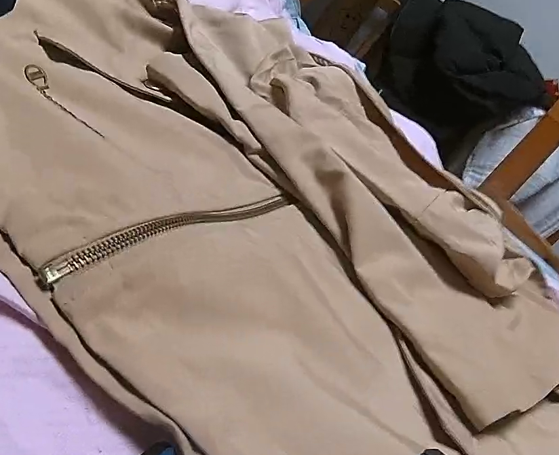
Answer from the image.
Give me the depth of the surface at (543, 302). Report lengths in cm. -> 50.2cm
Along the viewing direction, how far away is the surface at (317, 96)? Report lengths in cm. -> 48.1cm
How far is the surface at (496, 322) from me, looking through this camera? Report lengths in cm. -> 38.6cm
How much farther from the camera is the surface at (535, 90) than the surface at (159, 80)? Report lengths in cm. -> 67.3cm
